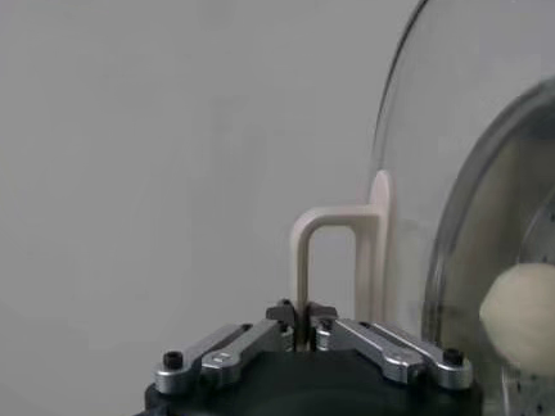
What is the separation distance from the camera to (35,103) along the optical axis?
0.546 meters

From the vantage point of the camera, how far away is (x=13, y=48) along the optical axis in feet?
1.792

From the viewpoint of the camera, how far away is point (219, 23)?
545 mm

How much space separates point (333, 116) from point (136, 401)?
0.450 m

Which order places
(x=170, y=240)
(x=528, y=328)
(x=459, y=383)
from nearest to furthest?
(x=459, y=383) → (x=528, y=328) → (x=170, y=240)

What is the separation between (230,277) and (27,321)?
0.896 feet

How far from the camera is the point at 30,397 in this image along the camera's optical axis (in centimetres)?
54.7

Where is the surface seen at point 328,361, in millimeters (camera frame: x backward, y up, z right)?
(-164, -60, 20)

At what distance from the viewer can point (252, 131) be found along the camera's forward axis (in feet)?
1.783

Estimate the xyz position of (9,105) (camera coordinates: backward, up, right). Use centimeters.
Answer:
(-54.6, 13.3, -34.9)

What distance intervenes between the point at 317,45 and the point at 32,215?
0.430 metres

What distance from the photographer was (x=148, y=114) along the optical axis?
544mm

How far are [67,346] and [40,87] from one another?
337mm

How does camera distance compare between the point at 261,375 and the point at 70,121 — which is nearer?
the point at 261,375

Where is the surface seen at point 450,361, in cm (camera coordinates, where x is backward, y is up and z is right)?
(-15.1, -5.5, 6.2)

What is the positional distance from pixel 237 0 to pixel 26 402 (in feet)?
1.945

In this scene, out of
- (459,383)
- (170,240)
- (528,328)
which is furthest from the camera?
(170,240)

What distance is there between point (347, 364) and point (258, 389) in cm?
3.8

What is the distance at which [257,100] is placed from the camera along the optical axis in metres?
0.544

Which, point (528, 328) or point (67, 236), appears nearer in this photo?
point (528, 328)

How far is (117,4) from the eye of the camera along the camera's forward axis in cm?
54.6

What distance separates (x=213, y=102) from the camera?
543 millimetres
